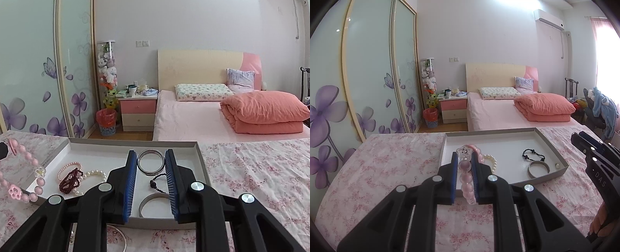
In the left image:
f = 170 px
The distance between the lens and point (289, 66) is 76.9 inches.
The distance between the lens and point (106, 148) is 15.7 inches.
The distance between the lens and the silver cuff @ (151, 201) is 10.4 inches.
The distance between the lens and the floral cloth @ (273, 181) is 10.6 inches.
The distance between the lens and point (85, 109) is 77.6 inches.
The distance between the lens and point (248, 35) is 73.3 inches.
